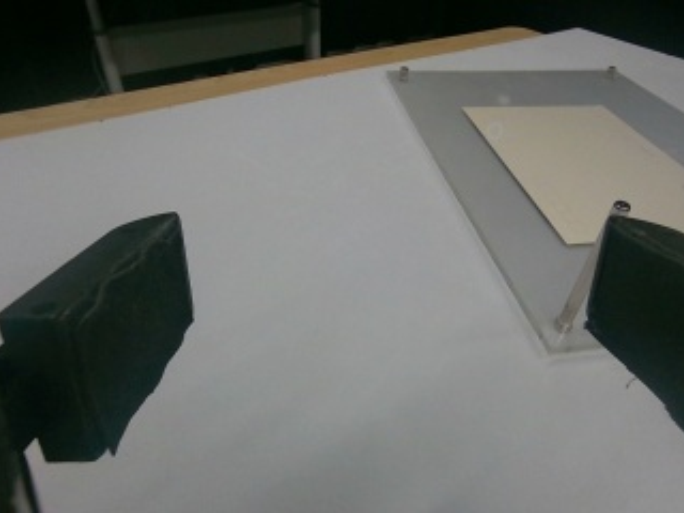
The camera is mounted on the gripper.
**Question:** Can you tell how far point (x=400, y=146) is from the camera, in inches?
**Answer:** 13.4 inches

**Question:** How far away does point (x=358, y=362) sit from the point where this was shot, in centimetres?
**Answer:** 19.3 centimetres

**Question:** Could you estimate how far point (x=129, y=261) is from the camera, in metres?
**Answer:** 0.074 metres

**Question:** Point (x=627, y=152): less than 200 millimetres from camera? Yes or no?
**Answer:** No

